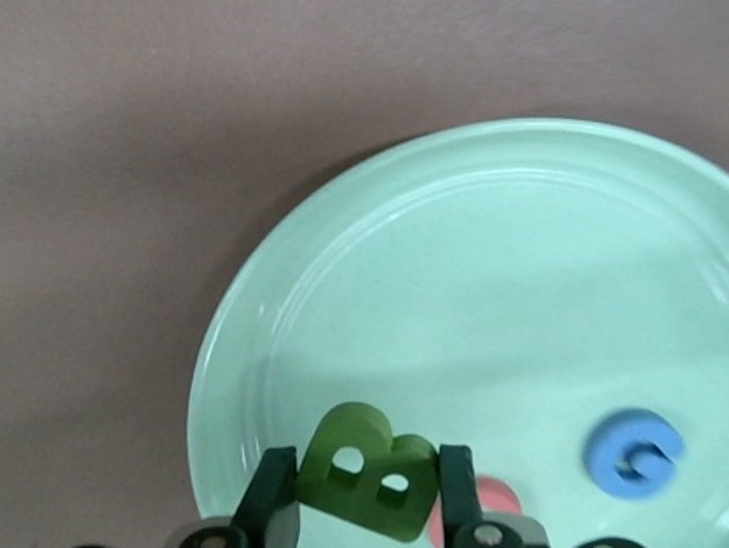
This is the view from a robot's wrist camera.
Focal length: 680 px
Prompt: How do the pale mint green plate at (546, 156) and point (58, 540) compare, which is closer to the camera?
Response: The pale mint green plate at (546, 156) sits closer.

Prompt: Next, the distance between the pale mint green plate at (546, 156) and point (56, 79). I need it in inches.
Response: That's roughly 5.6 inches.

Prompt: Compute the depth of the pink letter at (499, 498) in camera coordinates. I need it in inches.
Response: I'd say 9.0 inches.

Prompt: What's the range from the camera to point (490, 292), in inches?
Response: I'd estimate 8.2 inches.

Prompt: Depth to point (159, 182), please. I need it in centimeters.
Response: 20.5 centimeters, roughly.

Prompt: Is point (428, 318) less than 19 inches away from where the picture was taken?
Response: yes

